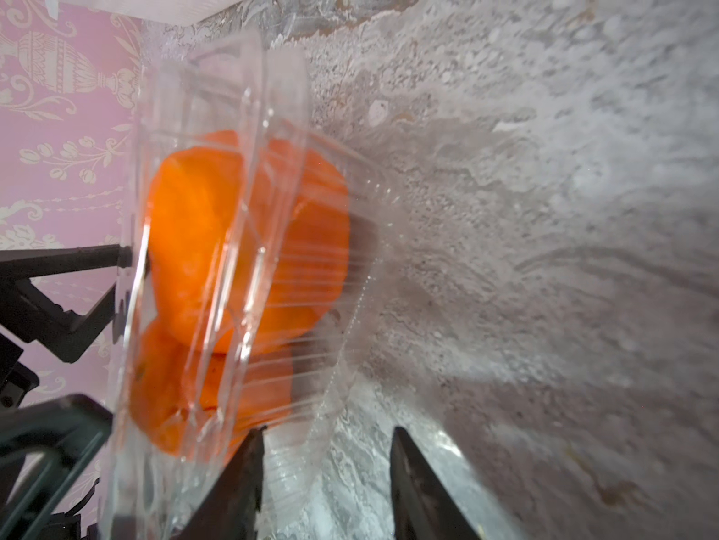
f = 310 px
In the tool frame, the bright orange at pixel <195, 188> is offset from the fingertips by thirty-six millimetres left, sixty-eight millimetres up and twenty-four millimetres forward.
